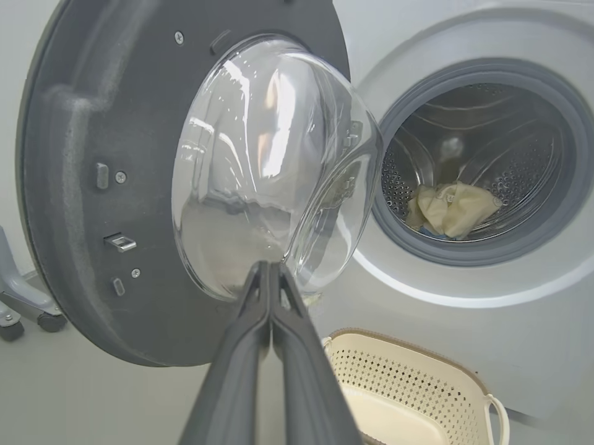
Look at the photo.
Q1. In the actual world, the spot at (374, 408) is how far from the spot at (541, 265)? I need it in mm.
A1. 383 mm

Q2. How far away does the spot at (56, 404) sit from the point where this was shot? I need it in mm.
A2. 395 mm

Q3. So how far away from us is the spot at (588, 322) in this picture? I need it in mm.
A3. 500 mm

Q4. So how far away from us is the spot at (107, 365) in this picture? I need it in mm.
A4. 472 mm

Q5. What is the true 3D distance from the spot at (107, 365) to the spot at (588, 322)? I need it in mm.
A5. 797 mm

